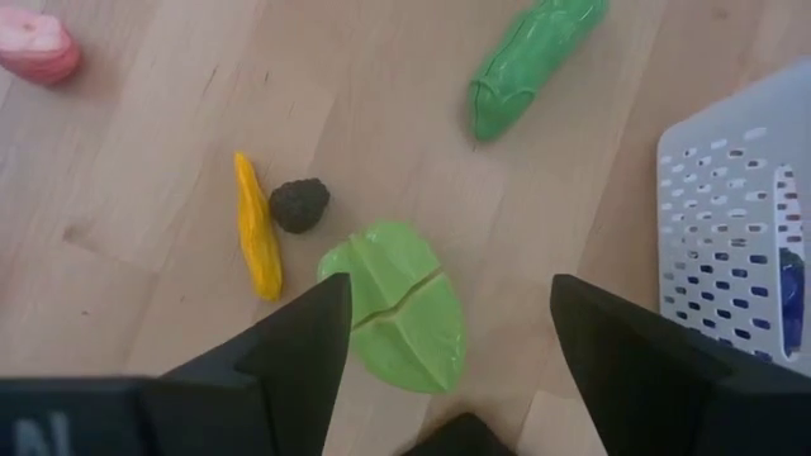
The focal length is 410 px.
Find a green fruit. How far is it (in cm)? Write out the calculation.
Position in the image: (407, 341)
Edges: (362, 234), (437, 392)
Apparent size = √((437 - 362)² + (392 - 234)²) = 175 px
Real size ≈ 7.3 cm
Distance = focal length · real size / apparent size = 410 · 7.3 / 175 = 17.1 cm
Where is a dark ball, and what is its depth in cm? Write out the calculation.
Position in the image: (299, 198)
Edges: (276, 222), (323, 185)
Apparent size = √((323 - 276)² + (222 - 185)²) = 60 px
Real size ≈ 2.6 cm
Distance = focal length · real size / apparent size = 410 · 2.6 / 60 = 17.8 cm
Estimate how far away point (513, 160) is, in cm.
20.3
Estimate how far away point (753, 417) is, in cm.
5.0
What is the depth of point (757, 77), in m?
0.212
